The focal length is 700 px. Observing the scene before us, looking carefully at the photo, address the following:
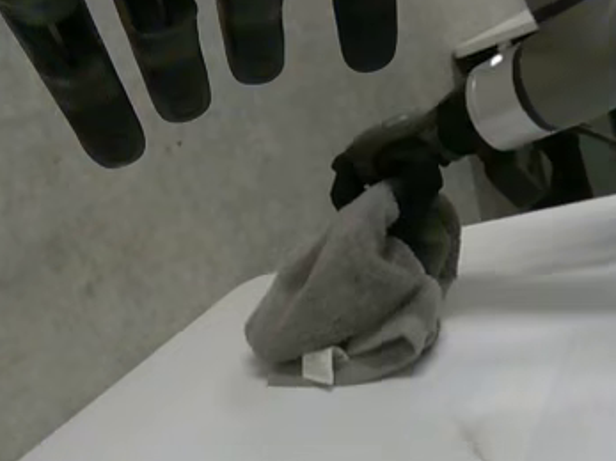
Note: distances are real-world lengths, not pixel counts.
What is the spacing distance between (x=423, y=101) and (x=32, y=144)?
38.41 inches

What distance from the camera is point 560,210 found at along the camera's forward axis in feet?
2.356

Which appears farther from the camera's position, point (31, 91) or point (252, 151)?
point (252, 151)

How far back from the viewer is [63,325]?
78.3 centimetres

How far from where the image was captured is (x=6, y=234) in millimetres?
755

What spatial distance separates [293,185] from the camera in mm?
1152

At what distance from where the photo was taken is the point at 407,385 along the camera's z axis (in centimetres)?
49.8

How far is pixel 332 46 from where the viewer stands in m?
1.324

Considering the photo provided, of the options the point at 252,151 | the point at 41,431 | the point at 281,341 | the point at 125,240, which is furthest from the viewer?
the point at 252,151

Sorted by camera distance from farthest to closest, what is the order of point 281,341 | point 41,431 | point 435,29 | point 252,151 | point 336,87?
1. point 435,29
2. point 336,87
3. point 252,151
4. point 41,431
5. point 281,341

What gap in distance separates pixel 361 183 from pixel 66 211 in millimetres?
382

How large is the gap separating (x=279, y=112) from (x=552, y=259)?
648 mm

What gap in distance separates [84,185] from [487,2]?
152.4cm

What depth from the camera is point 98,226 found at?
84.5 cm

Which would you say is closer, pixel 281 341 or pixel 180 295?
pixel 281 341

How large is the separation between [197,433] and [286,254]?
54.5 centimetres

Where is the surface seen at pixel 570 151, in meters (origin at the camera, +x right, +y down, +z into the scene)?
(0.696, -0.210, 1.816)

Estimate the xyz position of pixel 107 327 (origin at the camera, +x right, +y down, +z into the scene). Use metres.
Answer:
(-0.230, 0.113, 0.825)

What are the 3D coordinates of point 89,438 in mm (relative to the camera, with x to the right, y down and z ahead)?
(-208, 201, 673)

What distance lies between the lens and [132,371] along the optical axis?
32.54 inches

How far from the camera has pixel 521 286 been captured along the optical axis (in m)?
0.583

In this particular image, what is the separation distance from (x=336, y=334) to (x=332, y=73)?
843mm

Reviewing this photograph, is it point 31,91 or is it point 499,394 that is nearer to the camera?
point 499,394
